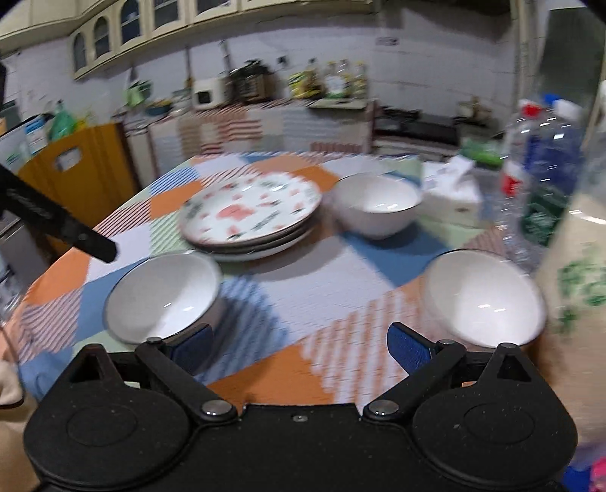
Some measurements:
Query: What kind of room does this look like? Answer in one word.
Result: Kitchen
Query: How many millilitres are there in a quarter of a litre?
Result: There are 250 millilitres in a quarter of a litre.
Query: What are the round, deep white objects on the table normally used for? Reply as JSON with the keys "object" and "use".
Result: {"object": "bowl", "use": "holding or serving food"}
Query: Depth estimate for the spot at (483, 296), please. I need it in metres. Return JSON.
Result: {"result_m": 0.243}
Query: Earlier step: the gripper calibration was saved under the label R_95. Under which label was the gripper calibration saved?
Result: The gripper calibration was saved under the label R_95.
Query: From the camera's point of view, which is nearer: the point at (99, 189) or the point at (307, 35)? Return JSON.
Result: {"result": "point at (99, 189)"}
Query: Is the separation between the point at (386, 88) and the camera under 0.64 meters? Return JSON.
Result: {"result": false}
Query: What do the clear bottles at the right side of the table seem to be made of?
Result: The bottles seem to be made of clear plastic.
